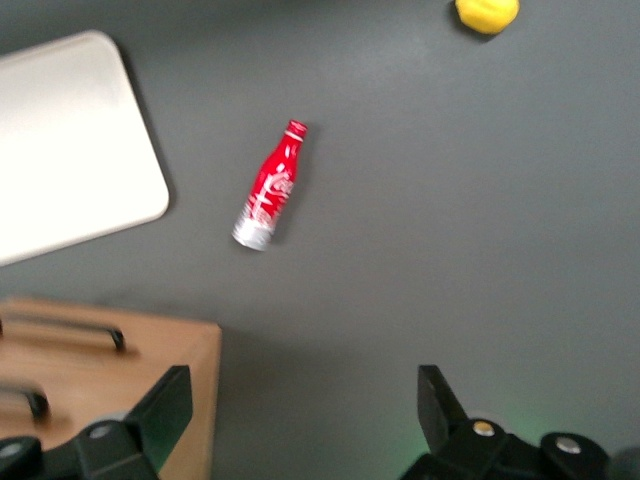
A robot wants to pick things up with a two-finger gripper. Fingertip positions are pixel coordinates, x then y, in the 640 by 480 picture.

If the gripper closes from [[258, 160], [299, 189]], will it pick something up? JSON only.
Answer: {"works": true}

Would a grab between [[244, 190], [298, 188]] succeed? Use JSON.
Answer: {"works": true}

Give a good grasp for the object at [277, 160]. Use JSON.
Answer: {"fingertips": [[251, 175], [296, 195]]}

